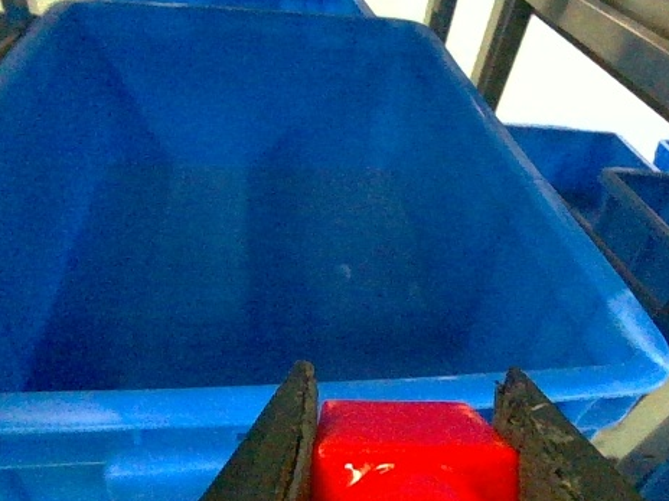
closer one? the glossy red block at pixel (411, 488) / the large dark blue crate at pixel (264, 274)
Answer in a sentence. Comparing how far the glossy red block at pixel (411, 488) and the large dark blue crate at pixel (264, 274) are from the camera, the nearer is the glossy red block.
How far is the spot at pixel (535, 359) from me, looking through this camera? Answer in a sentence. In this image, the depth of the spot at pixel (535, 359) is roughly 30.2 cm.
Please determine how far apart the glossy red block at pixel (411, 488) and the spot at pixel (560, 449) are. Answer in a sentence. The spot at pixel (560, 449) lies at a distance from the glossy red block at pixel (411, 488) of about 2.0 cm.
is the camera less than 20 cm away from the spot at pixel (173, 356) nope
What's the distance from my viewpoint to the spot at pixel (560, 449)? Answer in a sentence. The z-distance from the camera to the spot at pixel (560, 449) is 7.5 cm.
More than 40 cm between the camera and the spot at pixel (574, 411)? nope
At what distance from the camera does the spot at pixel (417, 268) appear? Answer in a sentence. The spot at pixel (417, 268) sits 52.6 cm from the camera.
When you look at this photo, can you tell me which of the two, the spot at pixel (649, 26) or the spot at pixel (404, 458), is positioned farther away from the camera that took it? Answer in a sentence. Between the spot at pixel (649, 26) and the spot at pixel (404, 458), the more distant from the lens is the spot at pixel (649, 26).
